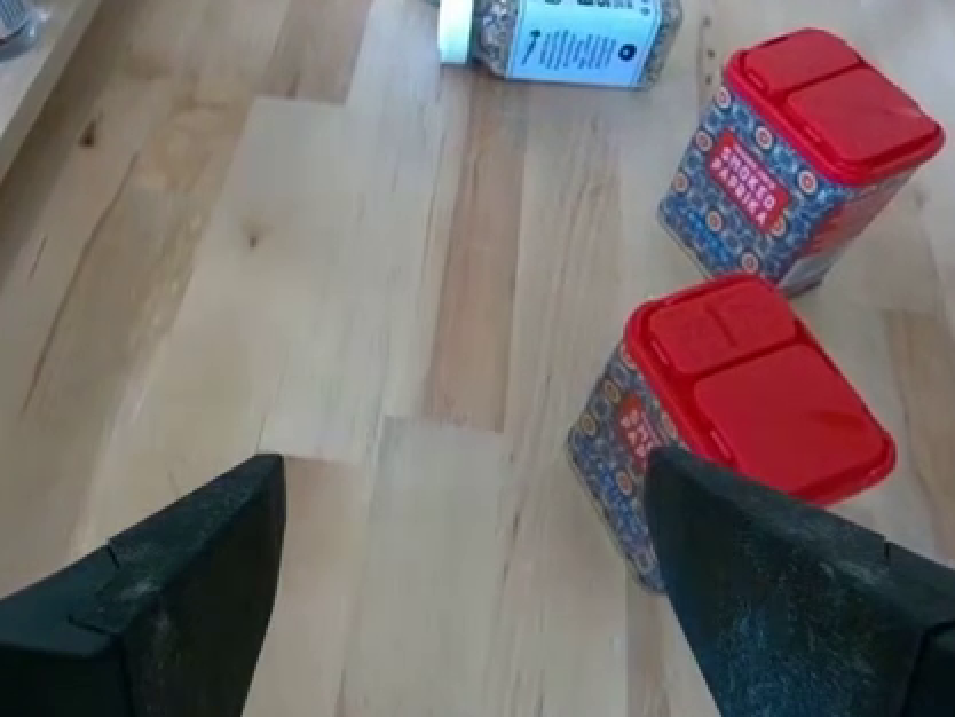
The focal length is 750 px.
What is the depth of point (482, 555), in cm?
25.1
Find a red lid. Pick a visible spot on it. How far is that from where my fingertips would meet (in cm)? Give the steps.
Where the fingertips would meet: pixel (458, 485), depth ≈ 11.0 cm
Red lid: pixel (759, 397), depth ≈ 19.0 cm
Forward = object depth - fingertip depth = 19.0 - 11.0 = 8.0 cm
Right of the fingertips ≈ 8.5 cm
Down from the fingertips ≈ -0.8 cm
Distance = sqrt(forward^2 + right^2 + down^2) = sqrt(8.0^2 + 8.5^2 + (-0.8)^2) = 11.7 cm
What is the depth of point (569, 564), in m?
0.250
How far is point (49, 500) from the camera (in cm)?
25.7
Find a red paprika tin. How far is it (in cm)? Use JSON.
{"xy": [814, 138], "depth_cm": 24.1}
